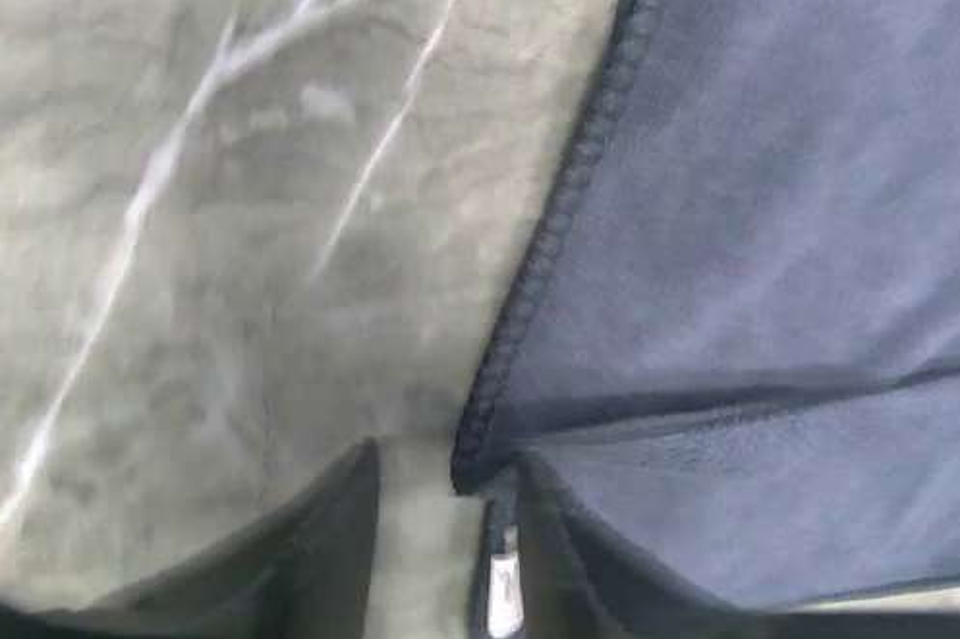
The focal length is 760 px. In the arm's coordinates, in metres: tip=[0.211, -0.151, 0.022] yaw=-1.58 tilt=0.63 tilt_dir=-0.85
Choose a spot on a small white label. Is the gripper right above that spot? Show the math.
Small white label: pixel (503, 591)
Going straight down, the gripper lands at: (417, 430)
Gap right in the image ≈ 0.016 m
Gap up in the image ≈ -0.045 m
Image right, in the arm's axes = (cos(yaw), sin(yaw)) = (cos(-1.58), sin(-1.58)) = (-0.009, -1.000)
Image up, in the arm's axes = (-sin(yaw), cos(yaw)) = (1.000, -0.009)
Move = gap right × image right + gap up × image up = 0.016 × (-0.009, -1.000) + (-0.045) × (1.000, -0.009) = (-0.045, -0.016) m
Target = tip + move = (0.211, -0.151) + (-0.045, -0.016) = (0.166, -0.167) m
Distance to move = √((-0.045)² + (-0.016)²) = 0.048 m
Lined up (within 0.02 m)? 0.048 ≥ 0.02, so no
